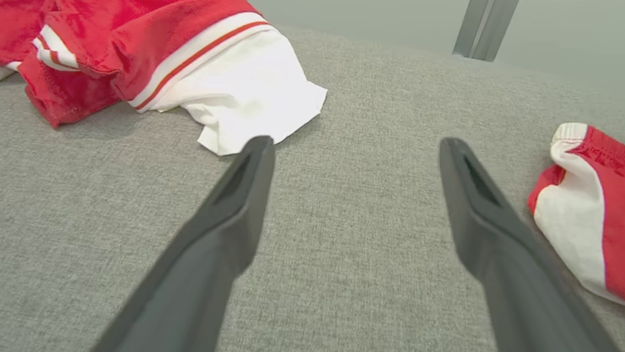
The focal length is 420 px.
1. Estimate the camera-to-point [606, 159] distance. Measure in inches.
Close to 9.1 inches.
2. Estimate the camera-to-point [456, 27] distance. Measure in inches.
Close to 27.2 inches.
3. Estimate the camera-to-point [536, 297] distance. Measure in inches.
Close to 2.4 inches.
